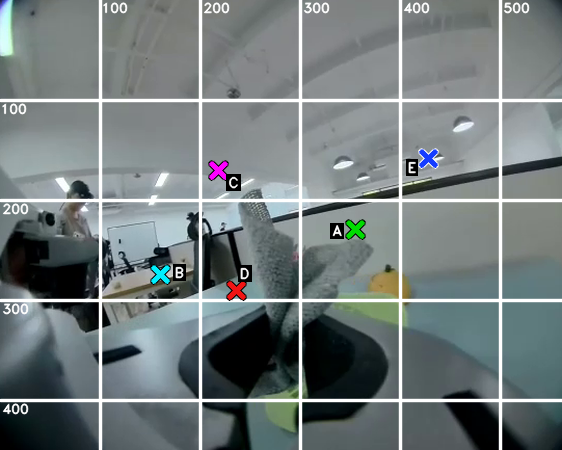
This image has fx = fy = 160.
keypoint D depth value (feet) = 2
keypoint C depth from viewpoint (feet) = 10
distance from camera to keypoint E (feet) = 13
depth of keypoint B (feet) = 4
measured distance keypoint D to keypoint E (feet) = 22
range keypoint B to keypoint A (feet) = 5
